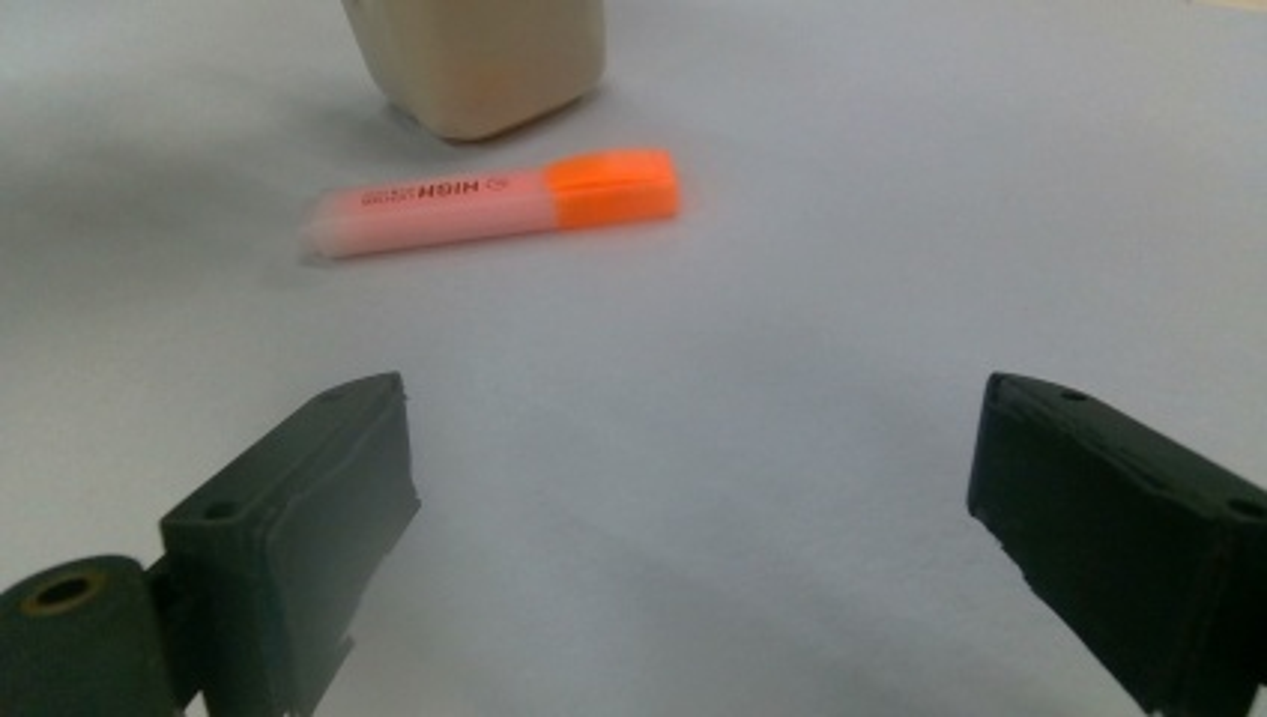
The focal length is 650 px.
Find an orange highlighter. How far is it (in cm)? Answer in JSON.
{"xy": [605, 186], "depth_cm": 20.3}
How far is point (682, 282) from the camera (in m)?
0.190
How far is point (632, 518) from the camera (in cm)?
14.2
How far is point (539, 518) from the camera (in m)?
0.143
